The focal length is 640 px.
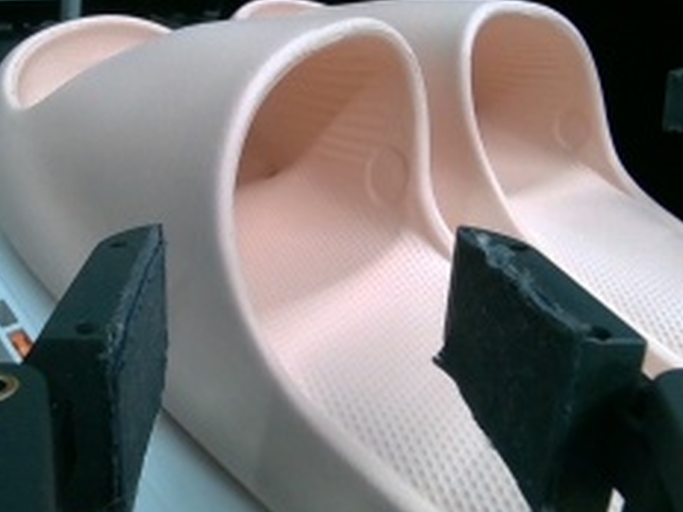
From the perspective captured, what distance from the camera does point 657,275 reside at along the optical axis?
0.679ft

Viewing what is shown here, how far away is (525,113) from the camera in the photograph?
0.852ft

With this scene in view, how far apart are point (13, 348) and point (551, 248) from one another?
15.7 cm

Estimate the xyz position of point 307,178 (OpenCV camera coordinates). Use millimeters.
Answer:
(-12, -26, 210)

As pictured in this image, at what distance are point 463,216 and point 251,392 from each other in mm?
99

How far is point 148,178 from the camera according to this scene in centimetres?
13.4

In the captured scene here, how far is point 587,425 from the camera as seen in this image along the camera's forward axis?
0.265 ft

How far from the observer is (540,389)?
0.084 m

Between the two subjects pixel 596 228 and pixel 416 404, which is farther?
pixel 596 228

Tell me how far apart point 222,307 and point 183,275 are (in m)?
0.011

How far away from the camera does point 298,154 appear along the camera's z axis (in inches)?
8.32

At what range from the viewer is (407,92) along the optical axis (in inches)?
7.05

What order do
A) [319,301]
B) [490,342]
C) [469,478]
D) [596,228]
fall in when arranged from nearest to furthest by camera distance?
[490,342], [469,478], [319,301], [596,228]

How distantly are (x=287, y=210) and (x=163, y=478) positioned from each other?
9.2 centimetres

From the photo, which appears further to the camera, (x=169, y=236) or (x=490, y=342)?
(x=169, y=236)

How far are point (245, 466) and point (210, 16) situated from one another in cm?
280.4

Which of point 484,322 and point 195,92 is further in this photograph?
point 195,92

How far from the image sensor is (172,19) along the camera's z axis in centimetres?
254.3

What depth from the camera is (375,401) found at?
0.441 feet

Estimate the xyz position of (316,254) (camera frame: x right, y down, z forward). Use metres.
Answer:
(-0.008, 0.000, 0.181)

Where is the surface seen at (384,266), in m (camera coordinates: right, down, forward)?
(0.011, 0.003, 0.179)

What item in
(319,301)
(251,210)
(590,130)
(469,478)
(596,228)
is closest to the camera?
(469,478)
